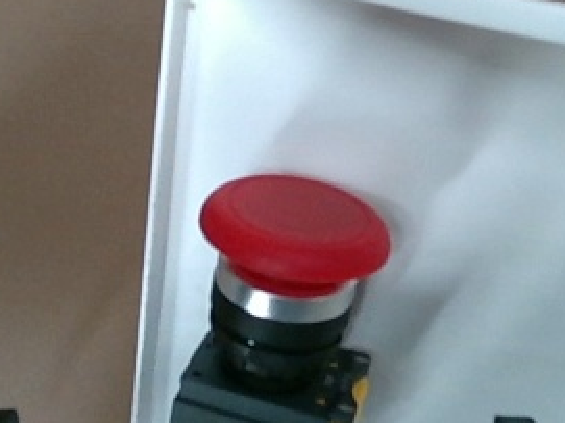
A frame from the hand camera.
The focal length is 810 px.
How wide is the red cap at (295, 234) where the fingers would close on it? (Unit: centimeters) 3.8
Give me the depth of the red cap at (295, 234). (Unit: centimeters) 16.4
